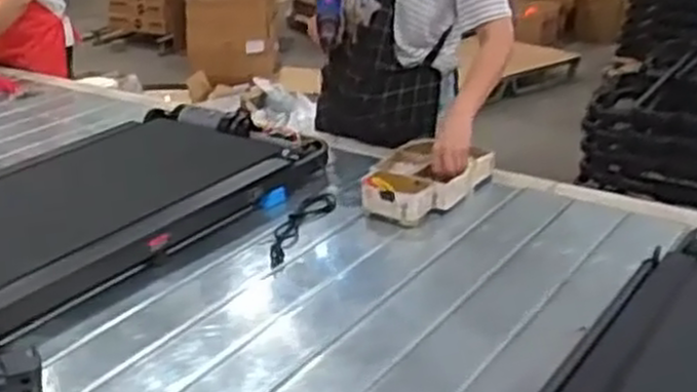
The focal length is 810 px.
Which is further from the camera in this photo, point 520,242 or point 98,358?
point 520,242

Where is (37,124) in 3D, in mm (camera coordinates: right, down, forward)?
(-953, -223, 2363)

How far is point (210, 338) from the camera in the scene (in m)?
1.298

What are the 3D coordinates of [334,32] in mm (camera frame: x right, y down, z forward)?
(-40, -378, 1905)

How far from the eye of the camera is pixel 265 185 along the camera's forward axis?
166.6 cm

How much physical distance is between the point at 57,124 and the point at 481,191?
132.9cm

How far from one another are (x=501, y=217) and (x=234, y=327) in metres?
0.616

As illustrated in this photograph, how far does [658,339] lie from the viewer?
44.51 inches

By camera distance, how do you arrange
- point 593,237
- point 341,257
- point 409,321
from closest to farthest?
point 409,321 < point 341,257 < point 593,237

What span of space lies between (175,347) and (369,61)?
38.16 inches

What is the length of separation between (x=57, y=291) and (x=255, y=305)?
1.114 ft

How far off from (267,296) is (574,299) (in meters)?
0.502

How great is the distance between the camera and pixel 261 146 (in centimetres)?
180.9

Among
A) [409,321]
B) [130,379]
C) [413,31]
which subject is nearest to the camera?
[130,379]

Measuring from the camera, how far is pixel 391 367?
1234mm

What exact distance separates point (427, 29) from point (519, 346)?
910 millimetres

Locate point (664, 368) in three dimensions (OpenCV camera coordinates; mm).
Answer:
(379, 214, 1084)

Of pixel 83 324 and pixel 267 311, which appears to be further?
pixel 267 311

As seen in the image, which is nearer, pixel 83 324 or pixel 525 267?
pixel 83 324

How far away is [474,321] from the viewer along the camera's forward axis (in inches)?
53.51

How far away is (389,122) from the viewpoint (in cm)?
201.2

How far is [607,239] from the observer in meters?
1.723

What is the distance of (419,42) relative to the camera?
1962 mm
